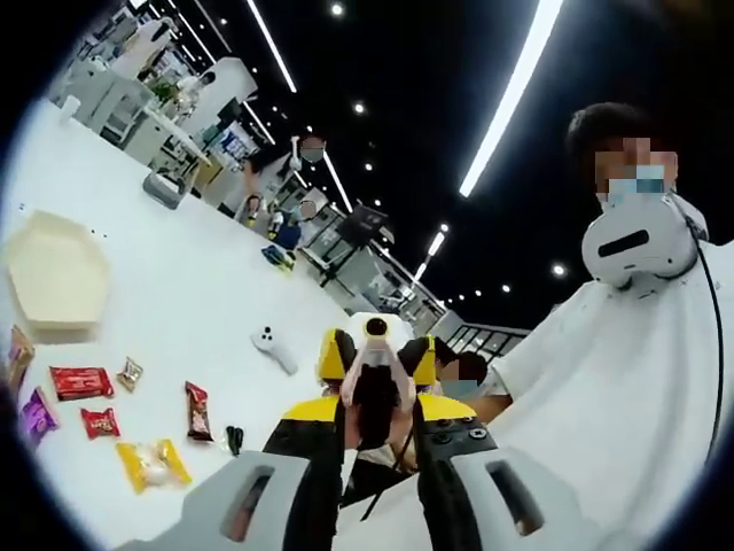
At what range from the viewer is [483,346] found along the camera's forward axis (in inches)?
196.75

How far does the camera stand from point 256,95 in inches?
147.73

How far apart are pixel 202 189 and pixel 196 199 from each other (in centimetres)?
350.7

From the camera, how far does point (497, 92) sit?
1419 mm

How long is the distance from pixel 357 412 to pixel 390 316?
0.356 feet

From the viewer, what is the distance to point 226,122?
2564 millimetres

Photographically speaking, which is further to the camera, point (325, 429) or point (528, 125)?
point (528, 125)

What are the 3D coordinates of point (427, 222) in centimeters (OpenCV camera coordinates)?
(103.8, -116.5, 450.9)

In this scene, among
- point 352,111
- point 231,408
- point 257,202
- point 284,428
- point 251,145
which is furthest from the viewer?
point 251,145

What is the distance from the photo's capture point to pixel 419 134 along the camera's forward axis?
8.925 feet

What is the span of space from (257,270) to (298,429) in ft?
3.184

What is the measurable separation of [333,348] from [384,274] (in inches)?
226.88

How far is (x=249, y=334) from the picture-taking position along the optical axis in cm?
50.2

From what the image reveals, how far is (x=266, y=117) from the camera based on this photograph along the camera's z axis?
4.306 meters

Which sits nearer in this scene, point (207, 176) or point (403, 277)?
point (207, 176)

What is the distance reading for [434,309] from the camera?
5.529m

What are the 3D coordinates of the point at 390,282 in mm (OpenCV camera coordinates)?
(411, 9, 5839)
